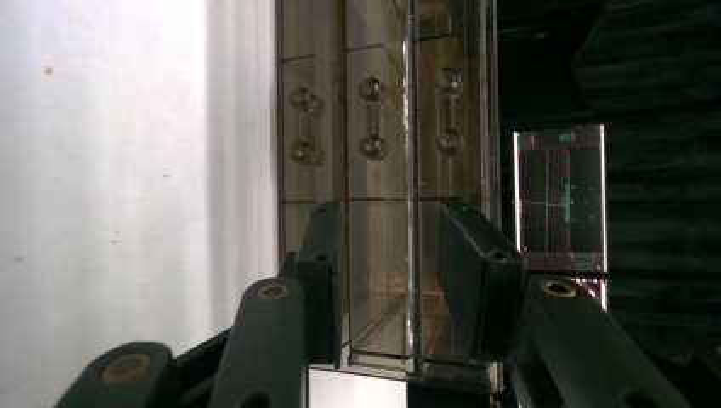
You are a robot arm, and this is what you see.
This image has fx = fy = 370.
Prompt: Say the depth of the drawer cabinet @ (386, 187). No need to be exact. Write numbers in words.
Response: Seventeen centimetres.

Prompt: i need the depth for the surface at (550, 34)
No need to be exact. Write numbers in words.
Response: One hundred sixty-one centimetres.

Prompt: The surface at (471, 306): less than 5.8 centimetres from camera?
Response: No.

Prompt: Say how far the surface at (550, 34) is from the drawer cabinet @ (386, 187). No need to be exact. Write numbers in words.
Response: One hundred eighty-two centimetres.

